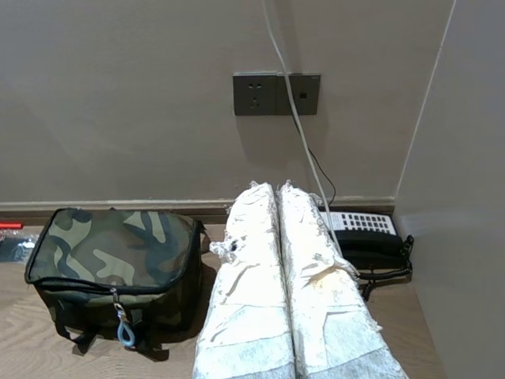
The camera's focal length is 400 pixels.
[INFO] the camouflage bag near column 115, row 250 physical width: 24.3 cm
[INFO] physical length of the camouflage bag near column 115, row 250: 34.5 cm
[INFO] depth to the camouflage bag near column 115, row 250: 77.7 cm
